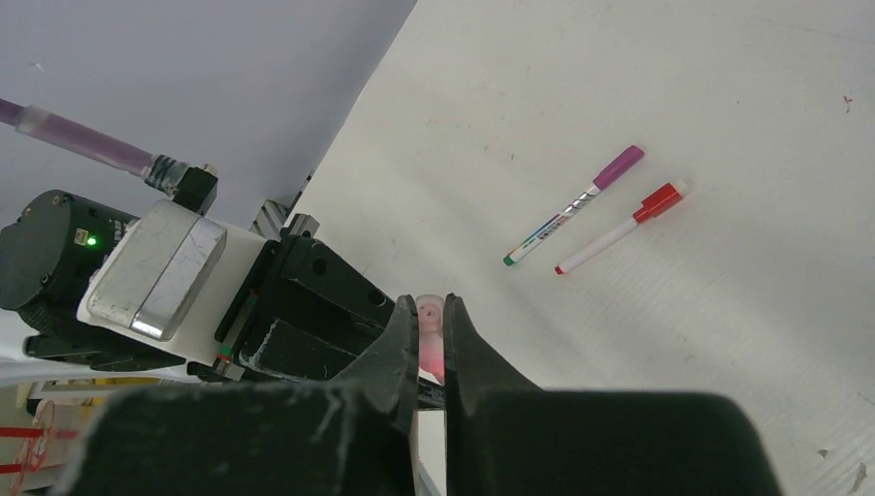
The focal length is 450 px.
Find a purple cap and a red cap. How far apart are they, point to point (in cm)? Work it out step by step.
Purple cap: at (627, 159), depth: about 34.0 cm
Red cap: at (667, 195), depth: about 31.2 cm
Offset across the image: about 3.5 cm
Depth offset = 34.0 - 31.2 = 2.8 cm
Total distance = sqrt(offset across the image^2 + depth offset^2) = sqrt(3.5^2 + 2.8^2) = 4.5 cm
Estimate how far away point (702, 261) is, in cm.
29.9
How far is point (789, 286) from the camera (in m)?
0.265
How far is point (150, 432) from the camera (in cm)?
3.2
